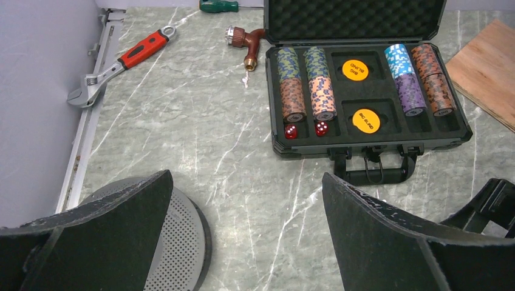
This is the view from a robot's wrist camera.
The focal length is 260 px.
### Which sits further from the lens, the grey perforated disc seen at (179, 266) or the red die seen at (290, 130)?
red die

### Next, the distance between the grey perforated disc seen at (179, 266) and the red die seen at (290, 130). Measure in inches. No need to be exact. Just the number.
10

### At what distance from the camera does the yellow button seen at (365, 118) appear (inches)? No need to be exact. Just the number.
18

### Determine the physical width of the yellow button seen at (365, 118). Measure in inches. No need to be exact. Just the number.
2

